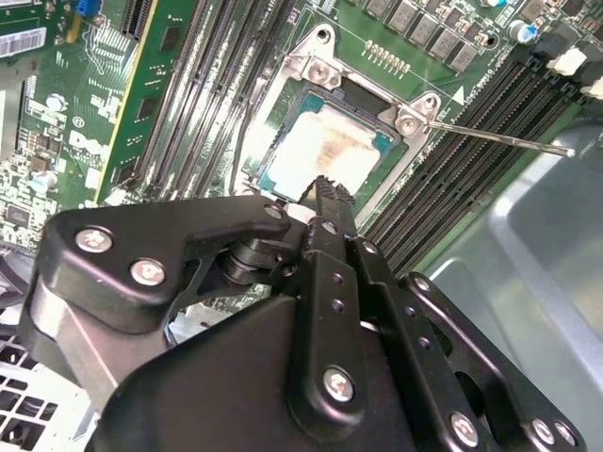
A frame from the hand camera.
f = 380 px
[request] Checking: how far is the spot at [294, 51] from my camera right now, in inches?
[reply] 6.1
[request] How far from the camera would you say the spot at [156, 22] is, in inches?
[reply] 4.9
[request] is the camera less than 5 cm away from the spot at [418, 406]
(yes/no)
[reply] No.
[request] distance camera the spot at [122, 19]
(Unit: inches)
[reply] 5.9
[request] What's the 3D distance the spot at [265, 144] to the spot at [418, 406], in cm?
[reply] 13.5
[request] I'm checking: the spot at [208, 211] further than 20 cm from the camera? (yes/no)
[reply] No.
